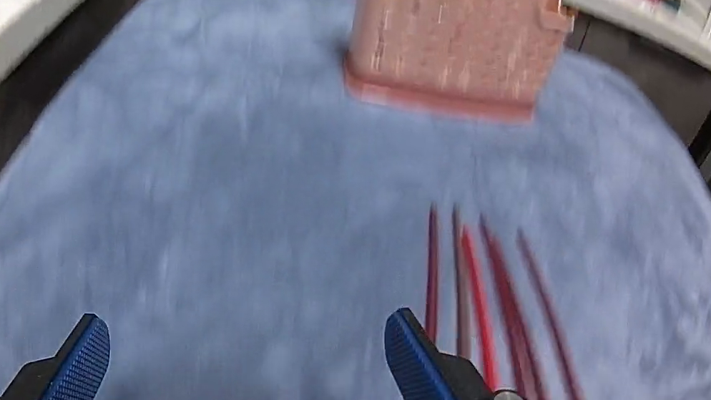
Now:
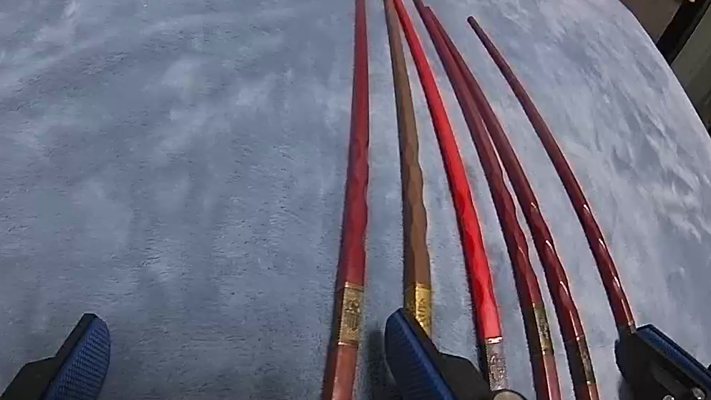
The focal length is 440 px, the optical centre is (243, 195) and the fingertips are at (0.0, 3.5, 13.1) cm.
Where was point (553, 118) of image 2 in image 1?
[591, 344]
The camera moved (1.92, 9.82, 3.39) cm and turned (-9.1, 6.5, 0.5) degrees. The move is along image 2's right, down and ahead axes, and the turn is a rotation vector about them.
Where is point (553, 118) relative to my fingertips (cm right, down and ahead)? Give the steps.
Match in image 1: (591, 344)
Lens distortion: too large to triangulate
Depth by eye ≈ 19.7 cm
Right of the camera ≈ 17.2 cm
Down from the camera ≈ -4.3 cm
Offset = (right, down, depth) − fingertips = (17.2, -4.3, 19.7) − (0.0, 3.5, 13.1) = (17.2, -7.8, 6.6) cm
Would closing now pinch that exact spot? no
